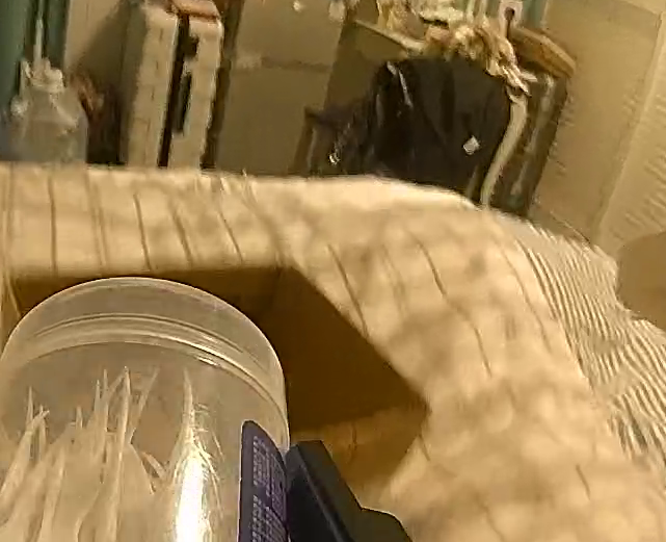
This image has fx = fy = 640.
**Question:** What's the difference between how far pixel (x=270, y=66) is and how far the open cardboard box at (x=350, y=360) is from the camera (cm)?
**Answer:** 173 cm

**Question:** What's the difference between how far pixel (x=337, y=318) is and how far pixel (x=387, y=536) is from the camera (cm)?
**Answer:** 36 cm

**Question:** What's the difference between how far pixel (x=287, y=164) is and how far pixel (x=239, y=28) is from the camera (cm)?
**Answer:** 35 cm

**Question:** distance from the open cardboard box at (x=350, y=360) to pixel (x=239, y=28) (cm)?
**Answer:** 185 cm

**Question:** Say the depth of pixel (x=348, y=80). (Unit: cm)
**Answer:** 241 cm

